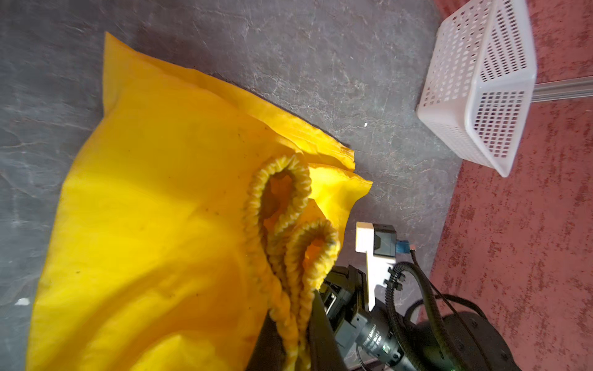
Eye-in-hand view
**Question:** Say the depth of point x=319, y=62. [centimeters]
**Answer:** Approximately 28.1 centimeters.

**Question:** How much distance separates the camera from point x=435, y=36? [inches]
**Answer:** About 16.9 inches.

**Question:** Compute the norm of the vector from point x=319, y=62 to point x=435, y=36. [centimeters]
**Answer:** I get 32.5 centimeters.

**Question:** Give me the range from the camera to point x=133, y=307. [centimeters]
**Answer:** Roughly 17.4 centimeters.

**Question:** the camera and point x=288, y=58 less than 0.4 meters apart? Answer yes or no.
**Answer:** yes

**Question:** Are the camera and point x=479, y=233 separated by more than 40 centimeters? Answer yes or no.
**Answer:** yes

